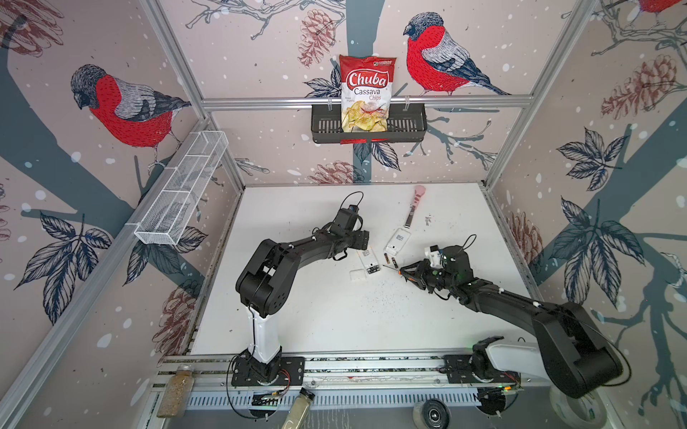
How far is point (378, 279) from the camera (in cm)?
93.6
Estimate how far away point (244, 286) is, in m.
0.519
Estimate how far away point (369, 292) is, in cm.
89.9
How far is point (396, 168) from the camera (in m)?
1.226
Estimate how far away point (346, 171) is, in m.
1.233
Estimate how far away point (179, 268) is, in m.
0.852
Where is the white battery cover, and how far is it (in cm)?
(359, 274), 93.8 cm
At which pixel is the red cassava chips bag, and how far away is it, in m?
(367, 83), 0.843 m
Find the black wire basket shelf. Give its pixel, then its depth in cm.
(408, 122), 96.5 cm
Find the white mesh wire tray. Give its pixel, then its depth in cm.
(161, 225), 70.2 cm
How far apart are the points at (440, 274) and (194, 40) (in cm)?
103.7
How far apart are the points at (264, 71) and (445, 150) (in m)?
0.794
